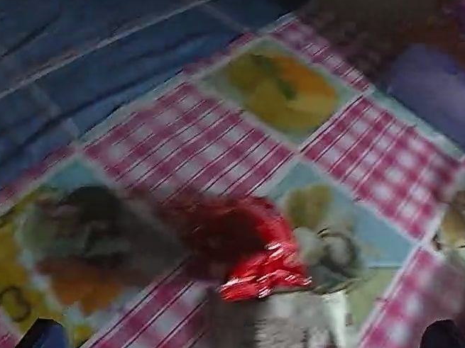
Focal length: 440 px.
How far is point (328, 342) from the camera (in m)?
0.245
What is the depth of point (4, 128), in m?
0.321
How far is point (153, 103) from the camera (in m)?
0.362
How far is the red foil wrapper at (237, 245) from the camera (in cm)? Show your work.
Real size: about 5.1 cm
Edge pixels: (212, 262), (283, 216)
Size in the image = sqrt((283 - 212)^2 + (262 - 216)^2) = 85 px
Distance from the camera = focal length * real size / size in the image = 440 * 5.1 / 85 = 26.4 cm
